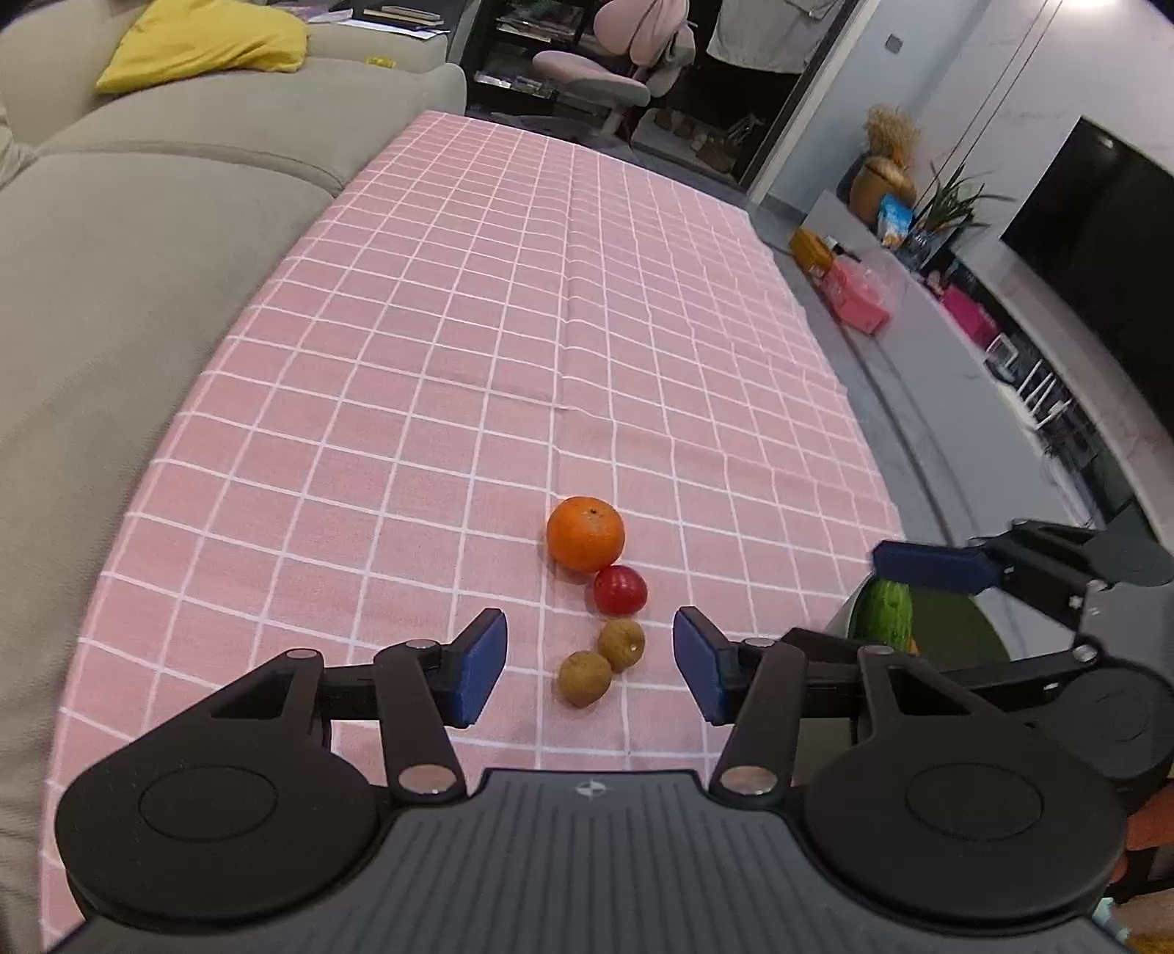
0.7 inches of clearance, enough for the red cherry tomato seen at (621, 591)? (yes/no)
no

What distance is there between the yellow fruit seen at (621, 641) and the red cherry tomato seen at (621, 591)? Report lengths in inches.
The red cherry tomato seen at (621, 591) lies at a distance from the yellow fruit seen at (621, 641) of about 1.1 inches.

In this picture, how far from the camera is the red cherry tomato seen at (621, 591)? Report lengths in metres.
Looking through the camera, the red cherry tomato seen at (621, 591) is about 0.285 metres away.

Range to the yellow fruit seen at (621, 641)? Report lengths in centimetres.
Along the camera's viewing axis, the yellow fruit seen at (621, 641) is 26.7 centimetres out.

